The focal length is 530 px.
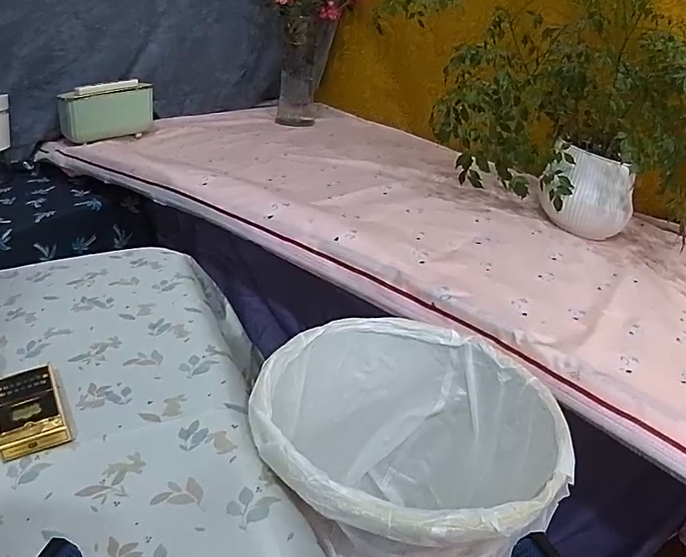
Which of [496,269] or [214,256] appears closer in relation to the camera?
[496,269]

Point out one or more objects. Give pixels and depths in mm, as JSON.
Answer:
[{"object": "lined bin", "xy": [407, 447], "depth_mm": 533}]

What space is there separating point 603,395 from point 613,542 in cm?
33.2

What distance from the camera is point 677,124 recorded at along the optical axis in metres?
0.701

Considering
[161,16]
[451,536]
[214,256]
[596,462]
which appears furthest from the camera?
[161,16]

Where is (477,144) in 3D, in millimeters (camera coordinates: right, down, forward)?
(204, -211, 773)

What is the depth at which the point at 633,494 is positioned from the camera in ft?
1.806

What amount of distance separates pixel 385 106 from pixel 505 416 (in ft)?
3.366

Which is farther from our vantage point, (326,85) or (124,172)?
(326,85)

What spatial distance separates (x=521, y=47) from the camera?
0.886 meters

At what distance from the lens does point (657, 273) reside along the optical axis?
0.705 meters

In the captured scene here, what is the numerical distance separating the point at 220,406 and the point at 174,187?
456mm

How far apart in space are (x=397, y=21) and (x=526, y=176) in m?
0.595

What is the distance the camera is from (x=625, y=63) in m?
0.654

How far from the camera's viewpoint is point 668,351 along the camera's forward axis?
1.602 feet

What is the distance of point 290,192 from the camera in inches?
29.68

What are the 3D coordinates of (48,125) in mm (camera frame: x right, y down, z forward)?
(-652, -387, 1043)

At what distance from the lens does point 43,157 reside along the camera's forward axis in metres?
1.022
